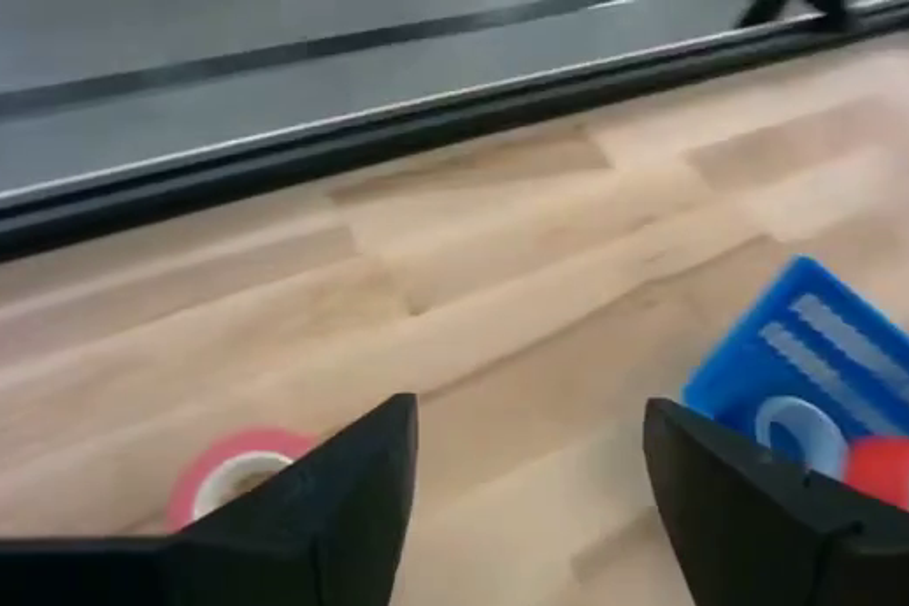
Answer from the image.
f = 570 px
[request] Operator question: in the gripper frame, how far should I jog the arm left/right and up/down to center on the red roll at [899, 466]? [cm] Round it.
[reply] Right 16 centimetres and down 8 centimetres.
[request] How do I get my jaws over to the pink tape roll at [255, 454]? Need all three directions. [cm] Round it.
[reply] Left 10 centimetres, down 7 centimetres and forward 10 centimetres.
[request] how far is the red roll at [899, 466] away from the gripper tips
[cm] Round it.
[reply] Roughly 21 centimetres.
